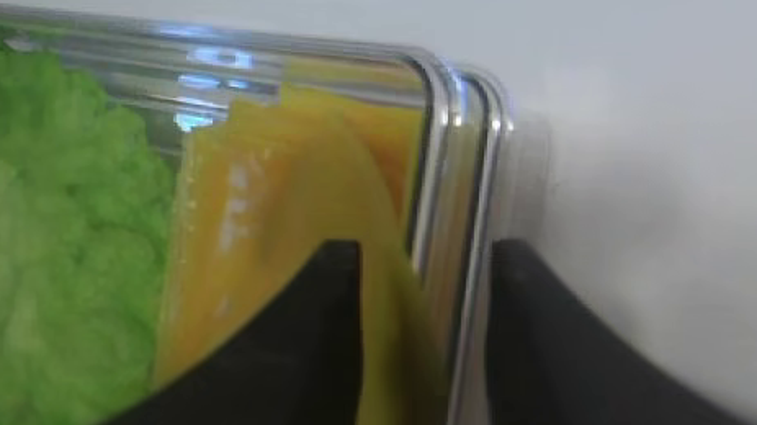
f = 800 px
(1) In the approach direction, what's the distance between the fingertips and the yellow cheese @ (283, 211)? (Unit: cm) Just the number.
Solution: 4.9
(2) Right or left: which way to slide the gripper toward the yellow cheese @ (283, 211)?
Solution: left
